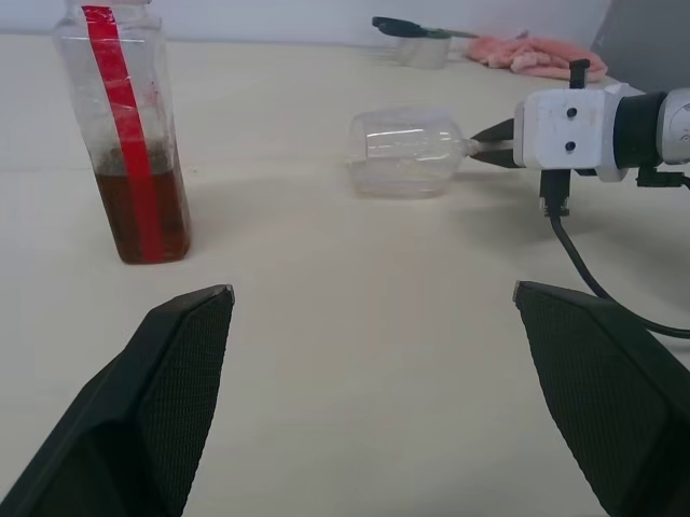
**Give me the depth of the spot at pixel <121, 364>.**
6.5 centimetres

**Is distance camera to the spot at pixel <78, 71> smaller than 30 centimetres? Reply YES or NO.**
YES

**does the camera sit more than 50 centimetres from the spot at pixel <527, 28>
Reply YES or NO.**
YES

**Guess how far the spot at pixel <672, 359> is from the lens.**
6.4 centimetres

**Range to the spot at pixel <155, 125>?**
21.3 centimetres

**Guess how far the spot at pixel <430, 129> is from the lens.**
33.3 centimetres

